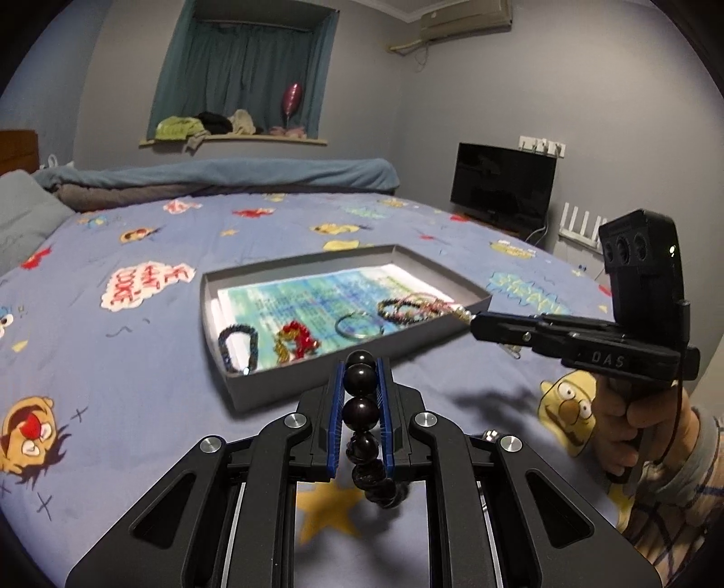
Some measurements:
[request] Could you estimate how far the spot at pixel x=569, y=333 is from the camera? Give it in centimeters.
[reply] 12.6 centimeters
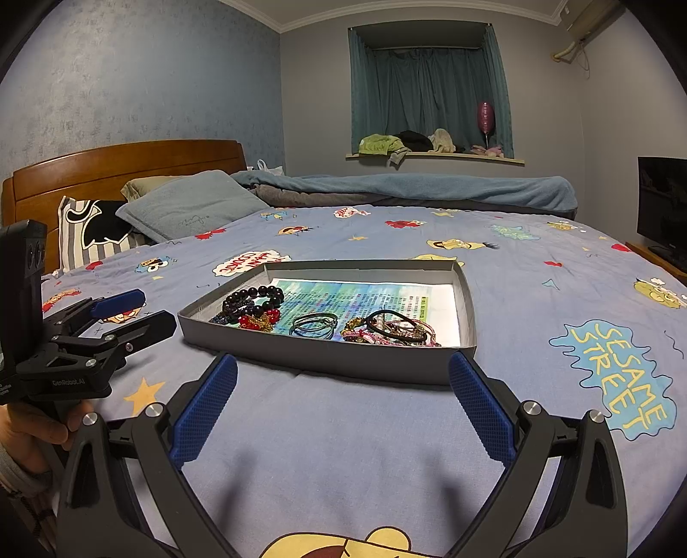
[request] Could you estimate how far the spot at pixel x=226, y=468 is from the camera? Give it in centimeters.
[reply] 11.7 centimeters
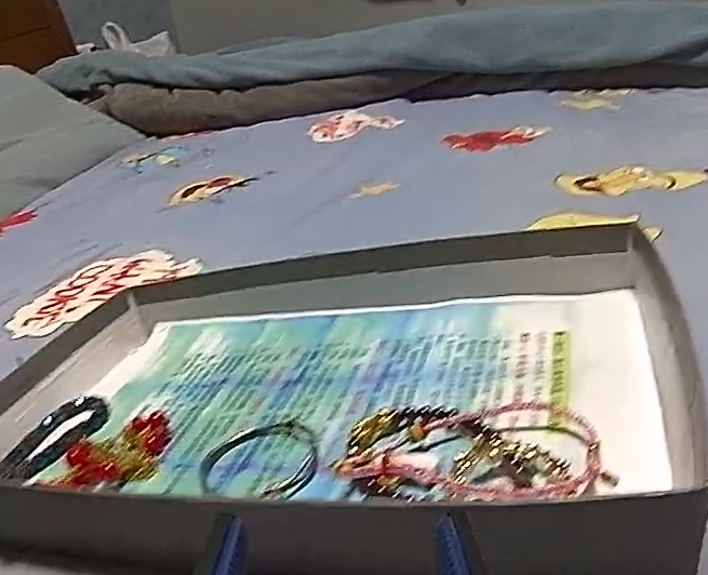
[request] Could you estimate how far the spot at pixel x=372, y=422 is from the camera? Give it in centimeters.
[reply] 24.2 centimeters
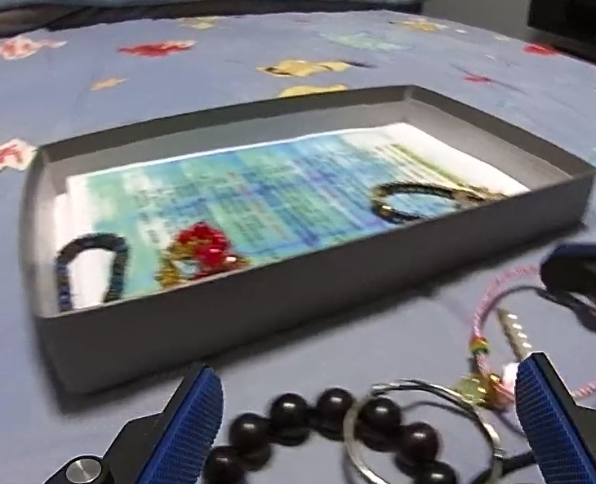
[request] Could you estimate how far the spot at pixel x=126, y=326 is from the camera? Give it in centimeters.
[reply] 16.0 centimeters
